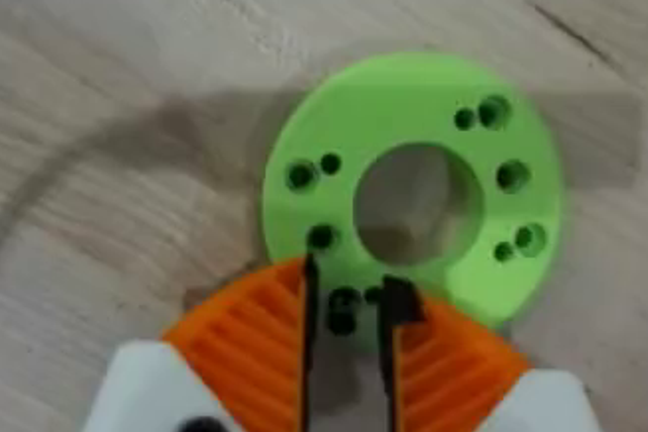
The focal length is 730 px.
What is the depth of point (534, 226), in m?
0.217
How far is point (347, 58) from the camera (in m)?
0.217
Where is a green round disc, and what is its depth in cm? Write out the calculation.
Pixel: (411, 98)
Edge pixels: (262, 210), (562, 177)
Size in pixels = sqrt((562 - 262)**2 + (210 - 177)**2) = 302 px
Actual size ~ 8.6 cm
Depth = focal length * actual size / size in pixels = 730 * 8.6 / 302 = 20.8 cm
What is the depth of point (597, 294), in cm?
23.4
